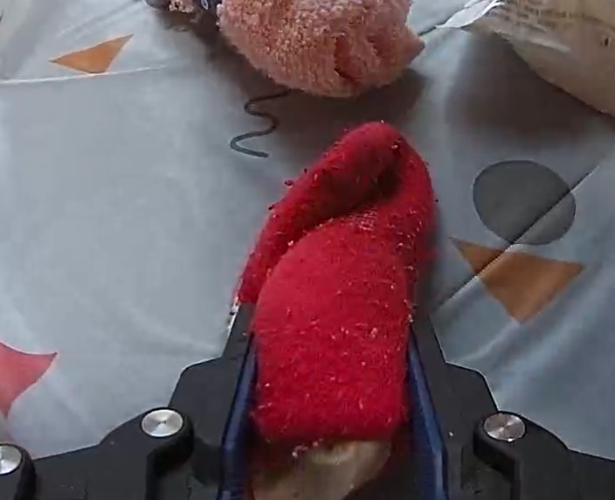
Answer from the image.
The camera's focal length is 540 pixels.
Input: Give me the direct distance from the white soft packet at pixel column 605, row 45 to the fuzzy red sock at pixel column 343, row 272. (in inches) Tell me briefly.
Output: 4.7 inches or so.
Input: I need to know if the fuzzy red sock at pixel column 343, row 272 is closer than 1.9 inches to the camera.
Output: no
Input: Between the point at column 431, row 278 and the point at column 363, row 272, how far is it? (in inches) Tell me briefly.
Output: roughly 1.3 inches
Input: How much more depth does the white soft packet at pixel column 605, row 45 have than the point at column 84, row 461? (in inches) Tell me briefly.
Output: 2.7 inches behind.
